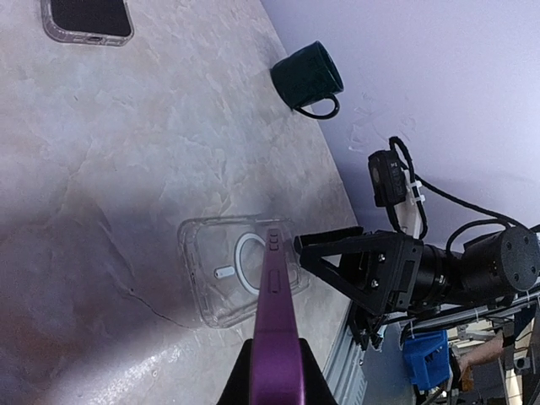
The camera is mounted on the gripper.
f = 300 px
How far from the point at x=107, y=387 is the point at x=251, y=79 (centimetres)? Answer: 36 cm
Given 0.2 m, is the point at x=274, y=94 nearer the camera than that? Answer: no
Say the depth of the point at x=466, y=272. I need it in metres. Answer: 0.23 m
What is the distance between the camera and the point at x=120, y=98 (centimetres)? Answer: 18 cm
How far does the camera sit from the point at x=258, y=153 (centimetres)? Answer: 32 cm
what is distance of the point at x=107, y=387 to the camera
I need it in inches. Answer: 4 in
